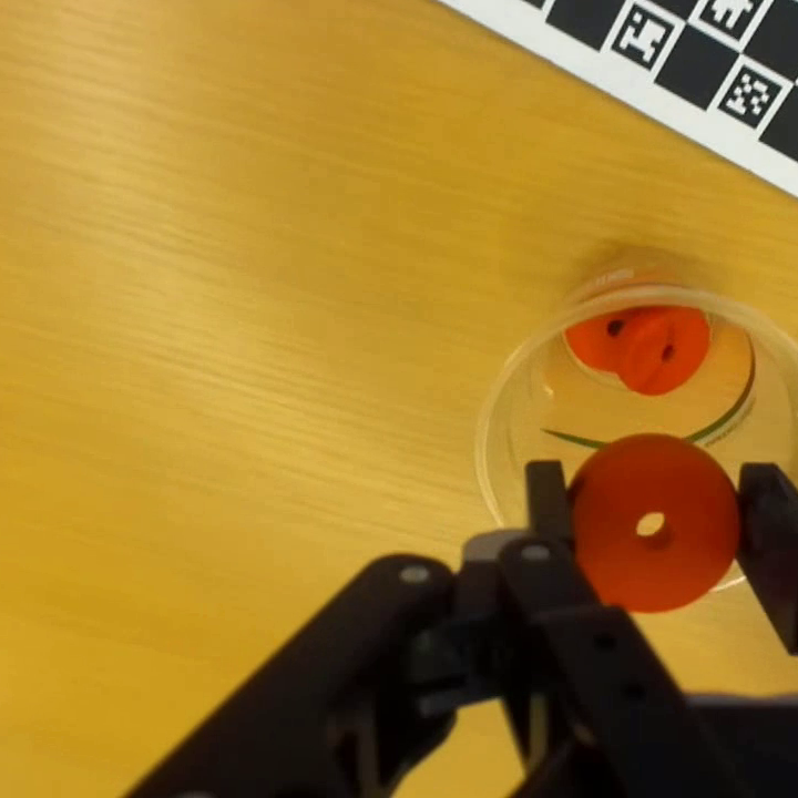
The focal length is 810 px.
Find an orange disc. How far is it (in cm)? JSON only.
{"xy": [650, 478], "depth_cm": 16.4}
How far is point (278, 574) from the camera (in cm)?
38.7
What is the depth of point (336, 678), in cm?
9.7
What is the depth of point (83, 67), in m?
0.286
